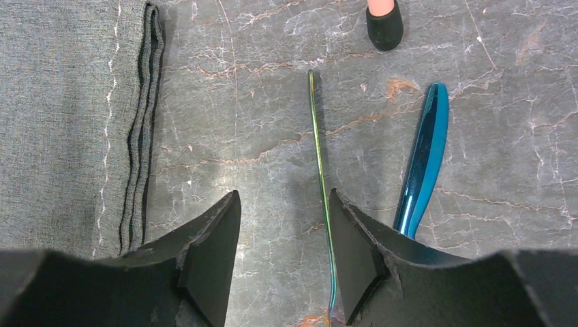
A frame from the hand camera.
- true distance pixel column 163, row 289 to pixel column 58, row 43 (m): 0.25
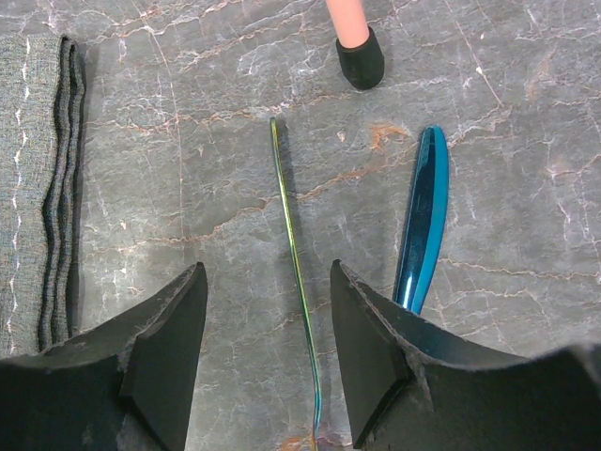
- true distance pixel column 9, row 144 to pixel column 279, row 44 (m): 0.16
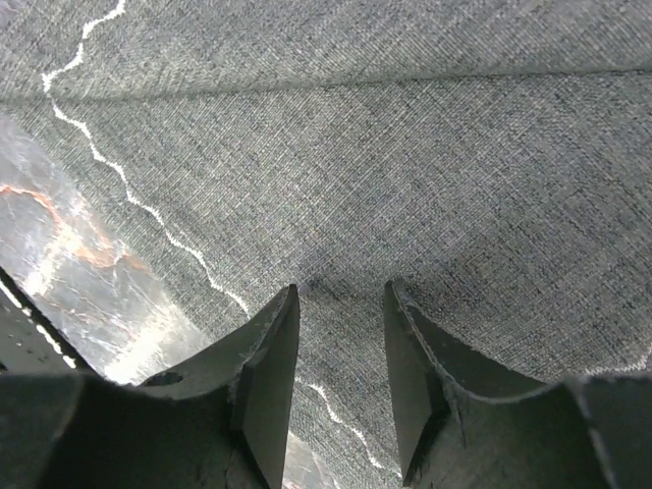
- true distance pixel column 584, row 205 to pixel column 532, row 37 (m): 0.05
